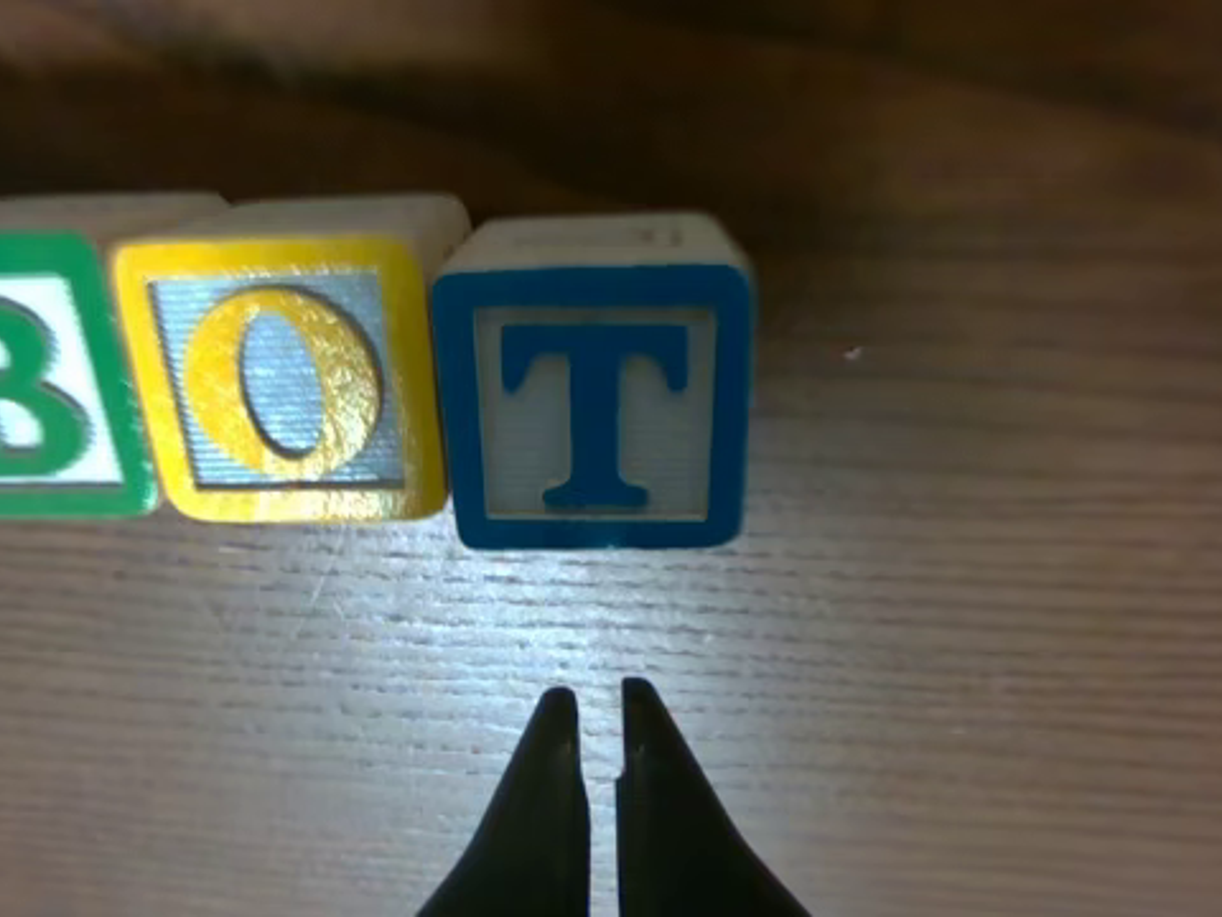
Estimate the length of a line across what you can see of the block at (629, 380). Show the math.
True span ≈ 2.9 cm
Edge pixels: (441, 380), (749, 380)
Span in the image = 749 - 441 = 308 px
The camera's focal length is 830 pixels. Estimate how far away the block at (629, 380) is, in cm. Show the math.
Distance = focal length · true span / span in the image = 830 · 2.9 / 308 = 7.8 cm
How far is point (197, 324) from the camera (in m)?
0.079
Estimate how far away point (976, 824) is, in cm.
13.9
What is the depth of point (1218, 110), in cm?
9.5
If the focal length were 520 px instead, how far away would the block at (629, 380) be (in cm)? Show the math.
Distance = focal length · true span / span in the image = 520 · 2.9 / 308 = 4.9 cm
